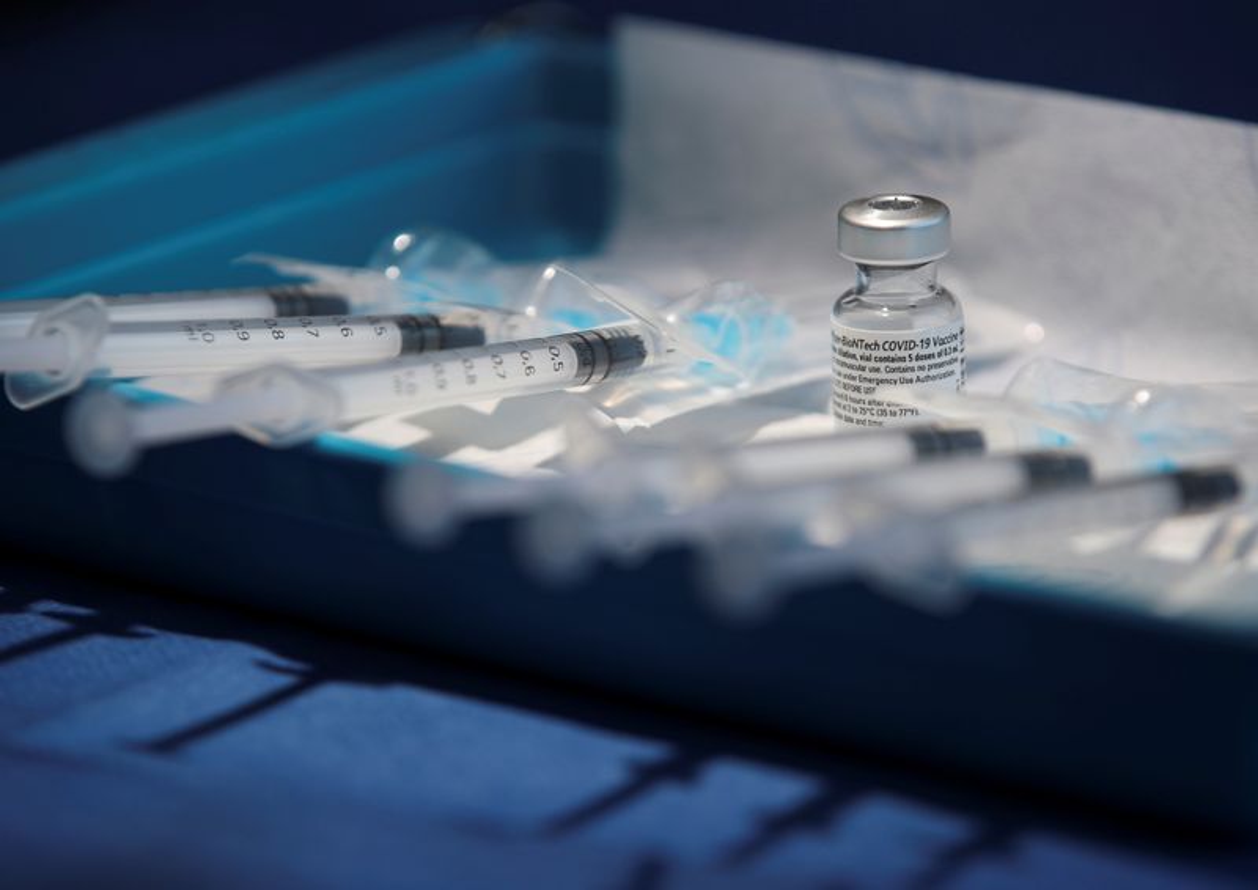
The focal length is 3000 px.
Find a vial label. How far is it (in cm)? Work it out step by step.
Pixel: (892, 368)
Edge pixels: (834, 387), (964, 345)
Apparent span = √((964 - 834)² + (387 - 345)²) = 137 px
Physical span ≈ 1.7 cm
Depth = focal length · physical span / apparent span = 3000 · 1.7 / 137 = 37.2 cm
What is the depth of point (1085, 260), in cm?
42.3
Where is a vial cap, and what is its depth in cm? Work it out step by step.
Pixel: (893, 230)
Edge pixels: (838, 231), (950, 228)
Apparent span = √((950 - 838)² + (231 - 228)²) = 112 px
Physical span ≈ 1.3 cm
Depth = focal length · physical span / apparent span = 3000 · 1.3 / 112 = 34.8 cm
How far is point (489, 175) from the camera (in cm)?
48.0
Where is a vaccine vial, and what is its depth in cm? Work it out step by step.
Pixel: (893, 308)
Edge pixels: (886, 423), (901, 195)
Apparent span = √((901 - 886)² + (423 - 195)²) = 228 px
Physical span ≈ 2.8 cm
Depth = focal length · physical span / apparent span = 3000 · 2.8 / 228 = 36.8 cm
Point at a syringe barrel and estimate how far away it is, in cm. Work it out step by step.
Pixel: (272, 343)
Edge pixels: (96, 356), (483, 334)
Apparent span = √((483 - 96)² + (356 - 334)²) = 388 px
Physical span ≈ 4.7 cm
Depth = focal length · physical span / apparent span = 3000 · 4.7 / 388 = 36.3 cm
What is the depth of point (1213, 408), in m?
0.35
